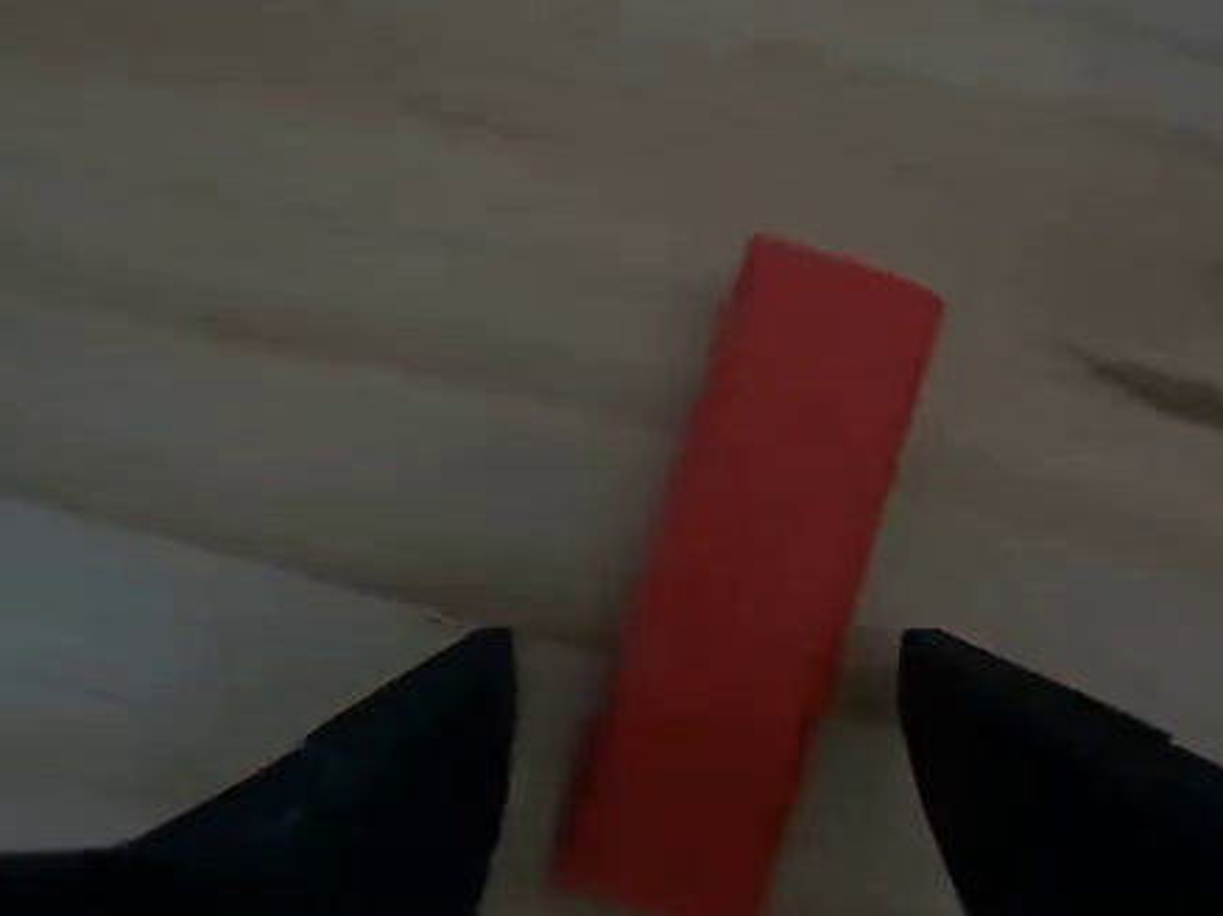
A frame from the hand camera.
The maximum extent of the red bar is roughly 3.0 inches.
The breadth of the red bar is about 1.0 inches.
